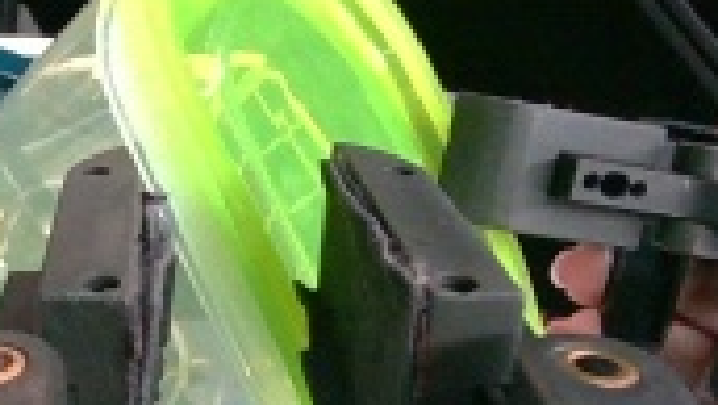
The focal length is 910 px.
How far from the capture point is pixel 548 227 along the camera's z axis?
0.183 m

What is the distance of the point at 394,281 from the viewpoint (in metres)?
0.081

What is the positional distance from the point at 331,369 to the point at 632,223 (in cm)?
10.7

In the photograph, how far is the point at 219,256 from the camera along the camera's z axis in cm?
9.5

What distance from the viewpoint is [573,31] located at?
45.14 inches

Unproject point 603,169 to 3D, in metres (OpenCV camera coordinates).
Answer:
(0.043, -0.006, 0.180)

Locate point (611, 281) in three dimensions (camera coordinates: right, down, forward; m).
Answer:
(0.054, 0.018, 0.219)

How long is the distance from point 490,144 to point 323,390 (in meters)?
0.090

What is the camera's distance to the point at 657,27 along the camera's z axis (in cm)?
111.2

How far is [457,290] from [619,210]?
0.114 meters

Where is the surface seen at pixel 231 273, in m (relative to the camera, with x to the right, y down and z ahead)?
(-0.014, 0.008, 0.096)

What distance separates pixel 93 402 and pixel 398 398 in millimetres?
26

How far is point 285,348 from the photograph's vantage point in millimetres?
99

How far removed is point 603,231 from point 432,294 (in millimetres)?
118

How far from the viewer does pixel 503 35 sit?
1.175 m

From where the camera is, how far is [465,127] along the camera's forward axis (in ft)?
0.590

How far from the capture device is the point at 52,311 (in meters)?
0.071
